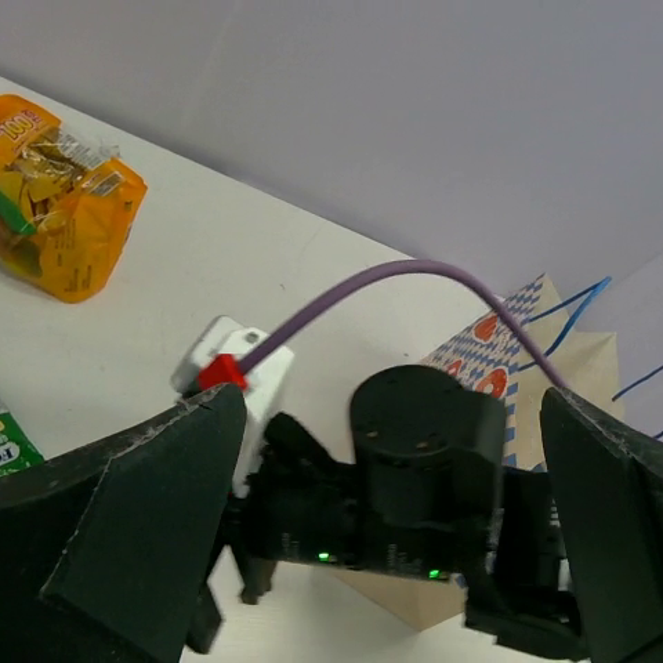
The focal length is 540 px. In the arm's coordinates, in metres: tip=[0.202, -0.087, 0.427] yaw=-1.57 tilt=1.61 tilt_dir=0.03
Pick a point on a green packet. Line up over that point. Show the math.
Green packet: at (7, 452)
Where the gripper would land: (57, 660)
Offset right in the picture ~ -0.095 m
Offset up in the picture ~ 0.132 m
Picture right, in the arm's axes = (cos(yaw), sin(yaw)) = (cos(-1.57), sin(-1.57)) = (0.001, -1.000)
Picture up, in the arm's axes = (-sin(yaw), cos(yaw)) = (1.000, 0.001)
Move = offset right * picture right + offset up * picture up = -0.095 * (0.001, -1.000) + 0.132 * (1.000, 0.001) = (0.132, 0.095) m
New position = tip + move = (0.202, -0.087) + (0.132, 0.095) = (0.334, 0.008) m
Distance to move = sqrt(0.132**2 + 0.095**2) = 0.163 m
Lined up to begin with (within 0.02 m)? 0.163 >= 0.02, so no
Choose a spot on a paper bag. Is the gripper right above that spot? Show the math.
Paper bag: at (485, 358)
Where the gripper would land: (57, 660)
Offset right in the picture ~ 0.232 m
Offset up in the picture ~ 0.251 m
Picture right, in the arm's axes = (cos(yaw), sin(yaw)) = (cos(-1.57), sin(-1.57)) = (0.001, -1.000)
Picture up, in the arm's axes = (-sin(yaw), cos(yaw)) = (1.000, 0.001)
Move = offset right * picture right + offset up * picture up = 0.232 * (0.001, -1.000) + 0.251 * (1.000, 0.001) = (0.251, -0.232) m
New position = tip + move = (0.202, -0.087) + (0.251, -0.232) = (0.453, -0.319) m
Distance to move = sqrt(0.251**2 + (-0.232)**2) = 0.342 m
Lined up (within 0.02 m)? 0.342 >= 0.02, so no
